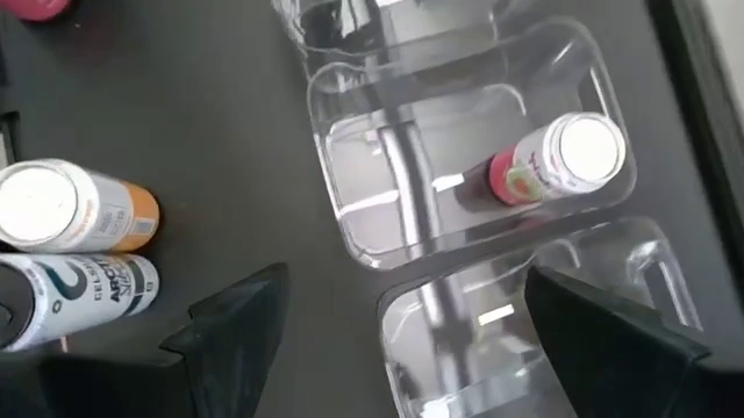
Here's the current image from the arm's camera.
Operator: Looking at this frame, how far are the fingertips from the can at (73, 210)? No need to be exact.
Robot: My estimate: 27 cm.
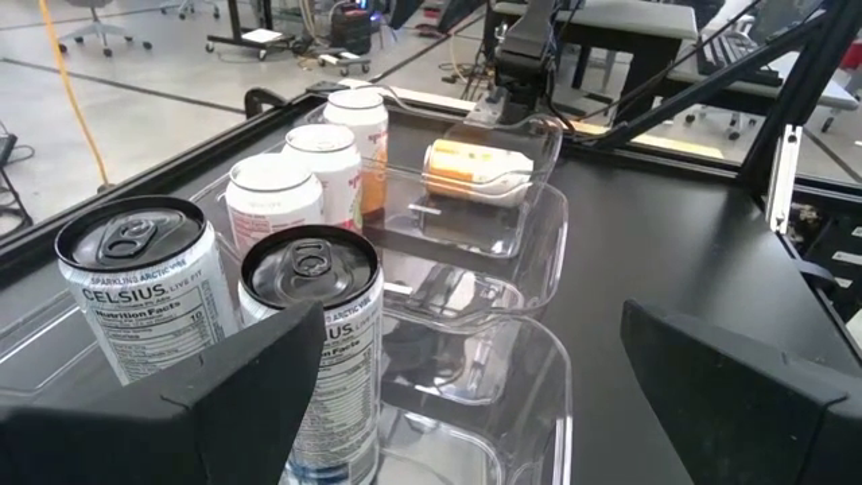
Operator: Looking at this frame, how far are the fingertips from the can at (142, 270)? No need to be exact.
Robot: My estimate: 13 cm.
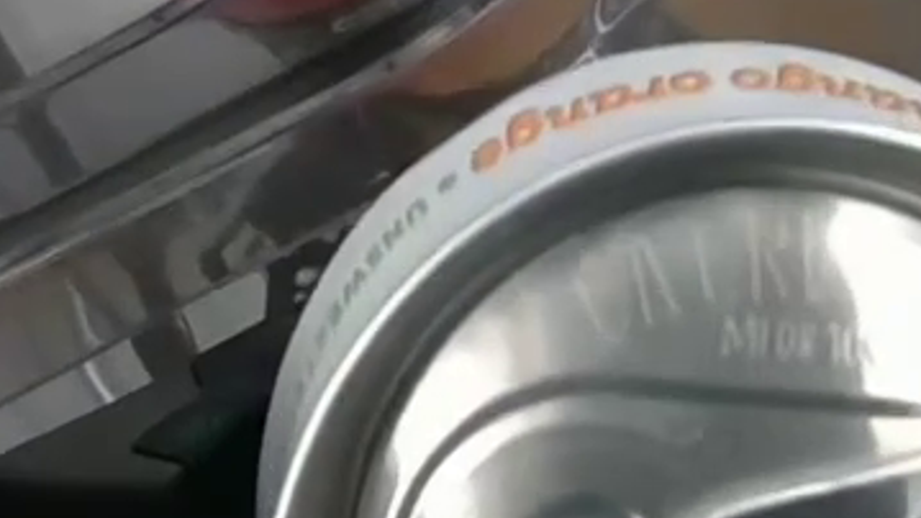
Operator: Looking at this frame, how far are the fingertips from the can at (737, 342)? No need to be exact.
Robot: My estimate: 5 cm.
